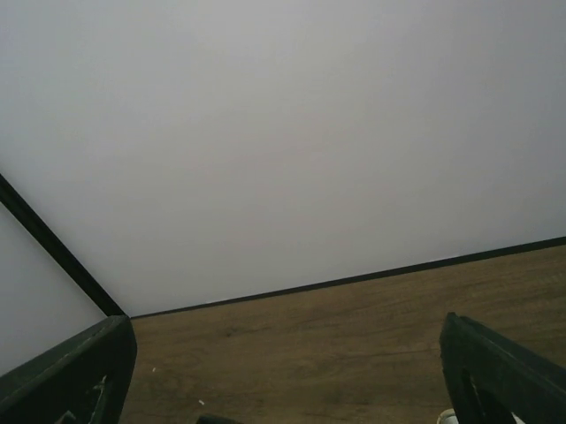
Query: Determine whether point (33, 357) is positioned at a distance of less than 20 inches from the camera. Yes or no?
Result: no
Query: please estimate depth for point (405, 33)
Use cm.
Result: 47.3
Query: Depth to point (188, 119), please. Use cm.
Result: 61.8
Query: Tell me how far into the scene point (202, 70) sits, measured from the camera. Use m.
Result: 0.566
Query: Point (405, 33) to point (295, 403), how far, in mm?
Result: 558
